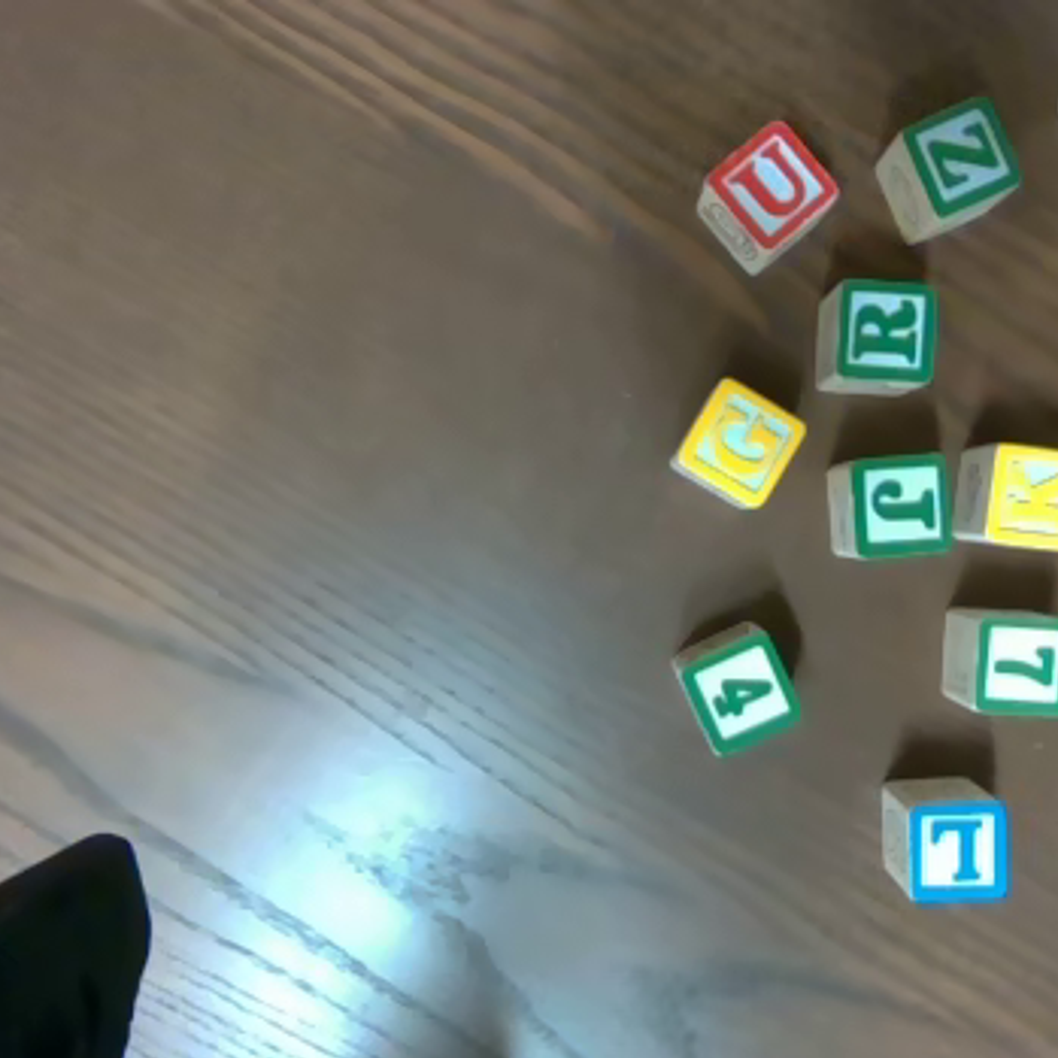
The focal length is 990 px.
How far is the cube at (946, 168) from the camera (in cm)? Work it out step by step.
True size ≈ 3.3 cm
Edge pixels: (924, 119), (969, 218)
Apparent size = √((969 − 924)² + (218 − 119)²) = 109 px
Distance from the camera = focal length × true size ÷ apparent size = 990 × 3.3 ÷ 109 = 30.0 cm
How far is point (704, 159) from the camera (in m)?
0.326
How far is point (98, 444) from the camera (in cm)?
32.6
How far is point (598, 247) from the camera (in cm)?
32.6
